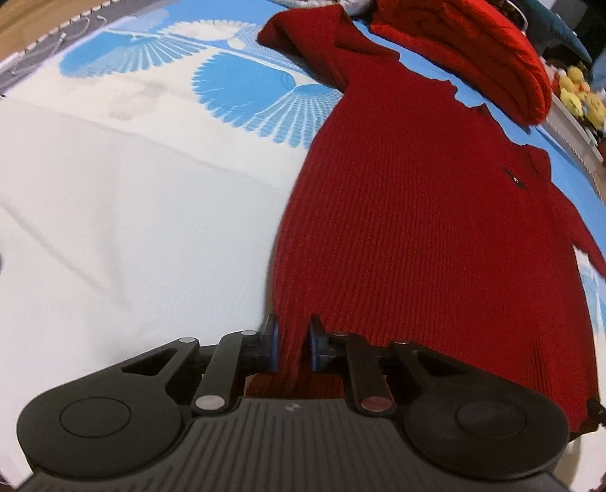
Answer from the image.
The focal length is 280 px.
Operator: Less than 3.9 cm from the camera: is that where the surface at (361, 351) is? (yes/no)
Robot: no
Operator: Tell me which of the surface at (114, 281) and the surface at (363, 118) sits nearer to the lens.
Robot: the surface at (114, 281)
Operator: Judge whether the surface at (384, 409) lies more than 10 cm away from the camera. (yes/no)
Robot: no
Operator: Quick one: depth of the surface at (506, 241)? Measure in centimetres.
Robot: approx. 27.3 cm
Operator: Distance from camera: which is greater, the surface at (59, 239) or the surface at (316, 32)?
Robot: the surface at (316, 32)
